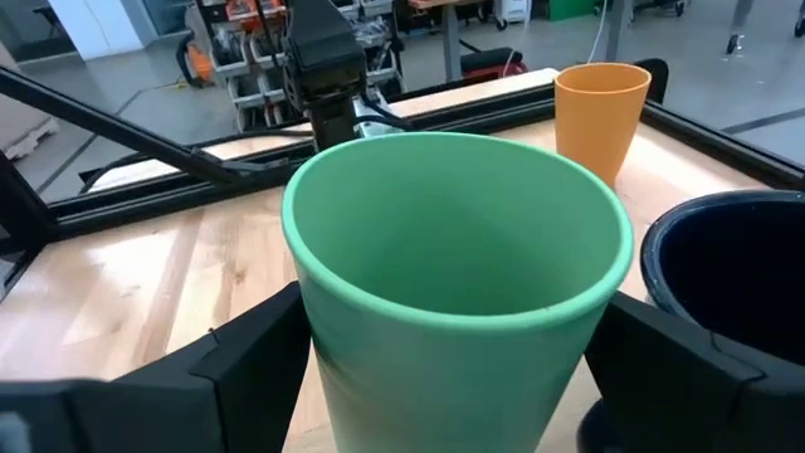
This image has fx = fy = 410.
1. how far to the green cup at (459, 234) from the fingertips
3.2 centimetres
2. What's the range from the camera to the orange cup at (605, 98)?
33.5 centimetres
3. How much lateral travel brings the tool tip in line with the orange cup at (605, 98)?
15.6 centimetres right
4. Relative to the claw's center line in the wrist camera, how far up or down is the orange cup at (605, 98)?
3.9 centimetres up
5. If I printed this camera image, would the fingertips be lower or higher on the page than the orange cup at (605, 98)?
lower
